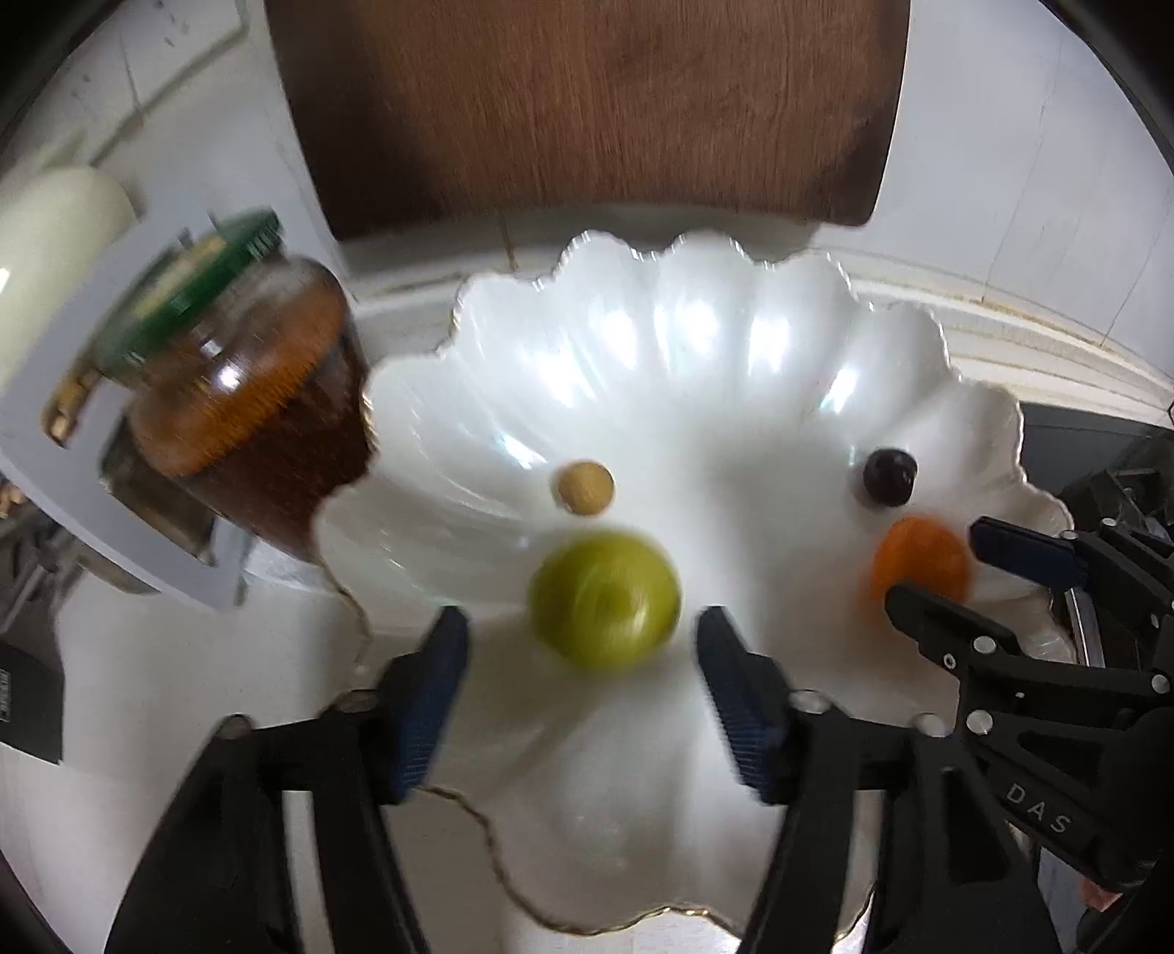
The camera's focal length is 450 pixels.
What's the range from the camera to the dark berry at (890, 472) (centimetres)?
Roughly 16.7 cm
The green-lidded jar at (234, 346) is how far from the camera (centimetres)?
Roughly 10.2 cm
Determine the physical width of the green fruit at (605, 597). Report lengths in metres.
Roughly 0.044 m
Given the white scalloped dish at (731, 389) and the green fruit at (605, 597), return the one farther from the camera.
The white scalloped dish
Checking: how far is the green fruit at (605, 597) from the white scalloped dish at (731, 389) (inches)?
Roughly 5.8 in
